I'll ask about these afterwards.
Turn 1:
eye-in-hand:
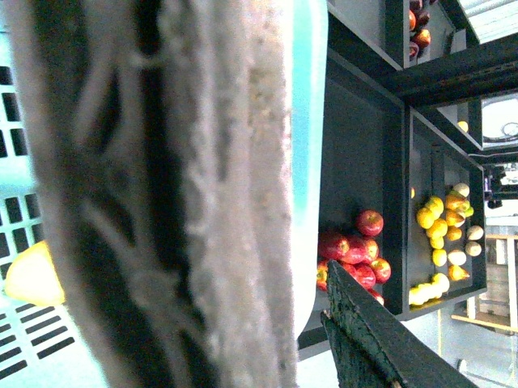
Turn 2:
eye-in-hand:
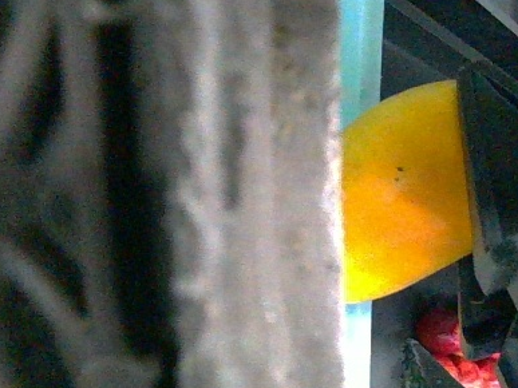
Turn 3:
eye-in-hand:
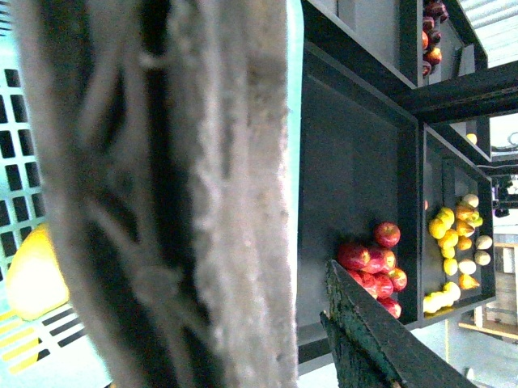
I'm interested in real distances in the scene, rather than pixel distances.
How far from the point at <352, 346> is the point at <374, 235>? 35.9 inches.
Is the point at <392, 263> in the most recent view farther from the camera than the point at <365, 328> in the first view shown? Yes.
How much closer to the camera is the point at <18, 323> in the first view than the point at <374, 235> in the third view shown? 26.8 inches.
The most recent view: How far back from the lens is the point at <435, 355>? 2.5 inches.
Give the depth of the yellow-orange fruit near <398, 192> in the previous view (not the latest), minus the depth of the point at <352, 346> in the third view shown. 2.7 inches.
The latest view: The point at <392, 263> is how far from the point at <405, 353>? 35.1 inches.
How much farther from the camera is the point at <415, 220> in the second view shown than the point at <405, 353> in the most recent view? 3.2 inches.
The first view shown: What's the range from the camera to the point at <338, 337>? 3.3 inches.
